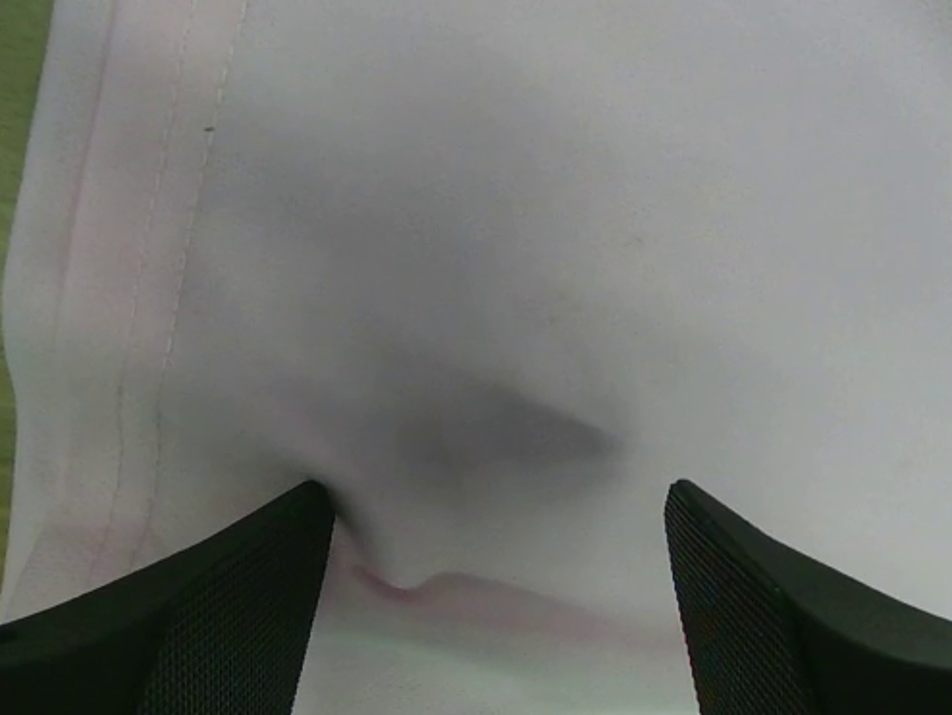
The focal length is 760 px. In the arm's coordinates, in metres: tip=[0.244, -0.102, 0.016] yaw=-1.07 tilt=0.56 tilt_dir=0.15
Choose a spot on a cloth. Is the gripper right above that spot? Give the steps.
Cloth: at (494, 238)
Going straight down, the gripper lands at: (485, 466)
Gap right in the image ≈ 0.002 m
Gap up in the image ≈ 0.048 m
Image right, in the arm's axes = (cos(yaw), sin(yaw)) = (cos(-1.07), sin(-1.07)) = (0.480, -0.877)
Image up, in the arm's axes = (-sin(yaw), cos(yaw)) = (0.877, 0.480)
Move = gap right × image right + gap up × image up = 0.002 × (0.480, -0.877) + 0.048 × (0.877, 0.480) = (0.043, 0.021) m
New position = tip + move = (0.244, -0.102) + (0.043, 0.021) = (0.287, -0.081) m
Length of the move = √(0.043² + 0.021²) = 0.048 m
Lined up (within 0.02 m)? 0.048 ≥ 0.02, so no
